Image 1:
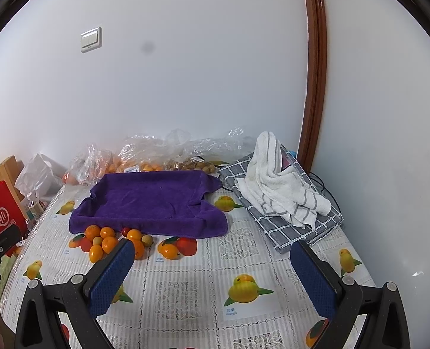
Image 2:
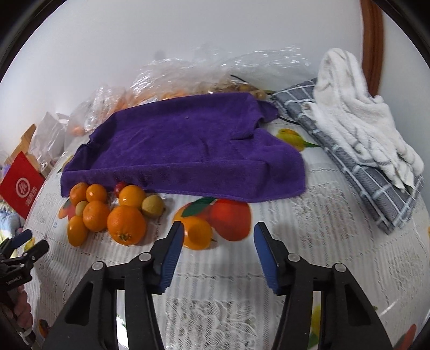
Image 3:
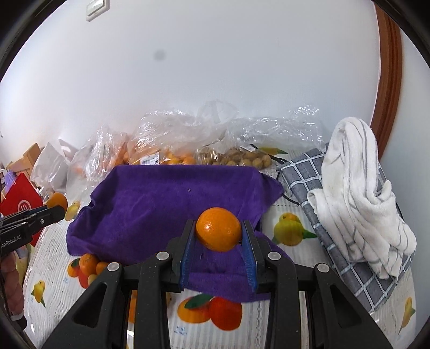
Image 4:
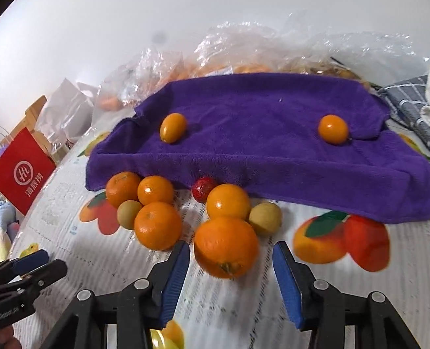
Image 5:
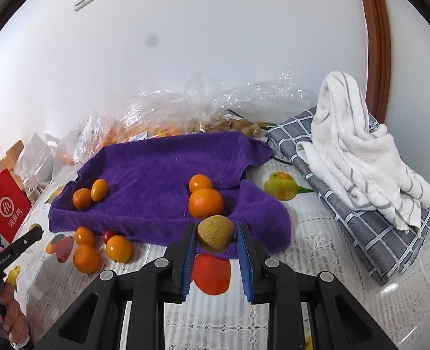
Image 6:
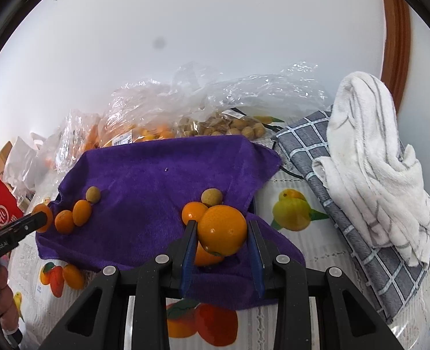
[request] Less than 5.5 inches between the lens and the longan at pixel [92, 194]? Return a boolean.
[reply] false
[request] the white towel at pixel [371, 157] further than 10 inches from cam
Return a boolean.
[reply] false
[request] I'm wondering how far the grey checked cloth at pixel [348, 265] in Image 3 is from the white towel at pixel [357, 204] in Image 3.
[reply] They're about 3.5 inches apart.
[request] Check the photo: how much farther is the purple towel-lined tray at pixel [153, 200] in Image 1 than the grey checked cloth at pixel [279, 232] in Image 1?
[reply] Looks like 4.8 inches.
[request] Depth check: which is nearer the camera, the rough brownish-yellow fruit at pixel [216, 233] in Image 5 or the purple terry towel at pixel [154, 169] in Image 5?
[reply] Closer: the rough brownish-yellow fruit
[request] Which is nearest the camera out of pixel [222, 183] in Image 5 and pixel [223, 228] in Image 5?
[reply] That would be pixel [223, 228] in Image 5.
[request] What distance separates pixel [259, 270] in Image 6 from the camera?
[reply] Roughly 2.7 inches.
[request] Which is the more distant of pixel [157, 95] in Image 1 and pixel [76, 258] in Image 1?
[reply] Pixel [157, 95] in Image 1 is more distant.
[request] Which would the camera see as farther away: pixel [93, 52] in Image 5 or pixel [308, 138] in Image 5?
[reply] Pixel [93, 52] in Image 5 is further.
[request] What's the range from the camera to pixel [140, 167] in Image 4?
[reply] Looks like 7.7 inches.
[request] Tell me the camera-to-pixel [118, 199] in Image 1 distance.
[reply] Looks like 18.4 inches.
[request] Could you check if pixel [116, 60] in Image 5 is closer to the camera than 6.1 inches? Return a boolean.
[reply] false
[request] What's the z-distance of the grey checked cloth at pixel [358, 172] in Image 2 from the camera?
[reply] The camera is 5.9 inches from the grey checked cloth at pixel [358, 172] in Image 2.
